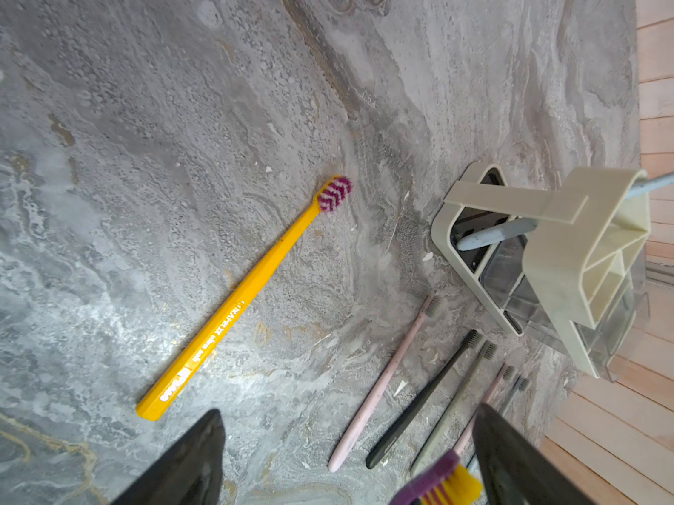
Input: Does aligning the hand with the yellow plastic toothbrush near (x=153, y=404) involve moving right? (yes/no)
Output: no
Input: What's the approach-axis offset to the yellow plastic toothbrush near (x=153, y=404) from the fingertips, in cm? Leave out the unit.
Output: 4.5
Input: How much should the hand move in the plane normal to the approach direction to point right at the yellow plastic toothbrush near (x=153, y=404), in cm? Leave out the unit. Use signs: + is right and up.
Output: [-10.9, -5.4]
